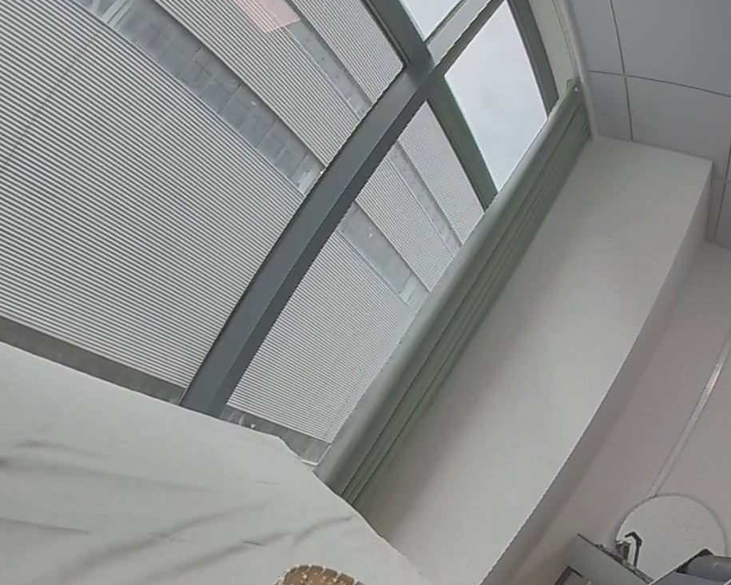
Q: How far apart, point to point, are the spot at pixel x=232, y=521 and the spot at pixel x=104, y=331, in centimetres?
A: approximately 79.2 centimetres
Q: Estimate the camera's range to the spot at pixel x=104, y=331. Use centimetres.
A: approximately 116.1 centimetres
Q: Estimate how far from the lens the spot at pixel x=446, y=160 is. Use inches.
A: approximately 77.5 inches
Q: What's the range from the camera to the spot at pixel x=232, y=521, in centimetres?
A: approximately 71.5 centimetres
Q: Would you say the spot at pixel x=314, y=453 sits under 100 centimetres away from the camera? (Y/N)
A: N
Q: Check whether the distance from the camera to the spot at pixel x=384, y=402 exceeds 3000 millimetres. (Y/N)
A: N
